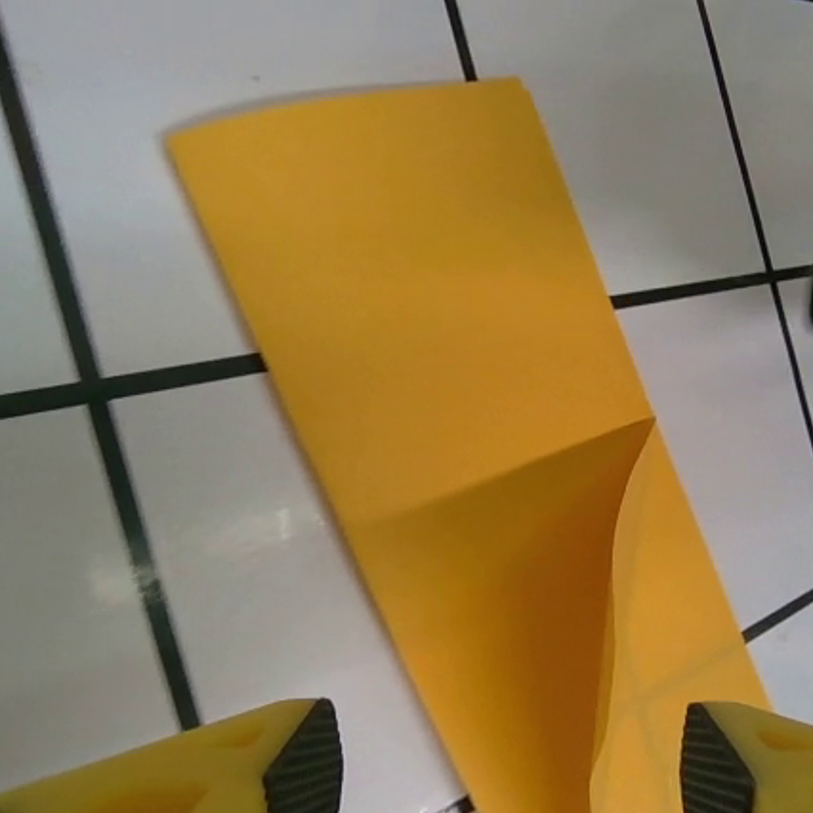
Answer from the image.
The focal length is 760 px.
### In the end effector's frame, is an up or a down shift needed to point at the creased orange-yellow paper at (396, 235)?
Up

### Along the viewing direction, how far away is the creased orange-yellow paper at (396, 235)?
6.6 inches

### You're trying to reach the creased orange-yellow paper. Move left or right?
Left

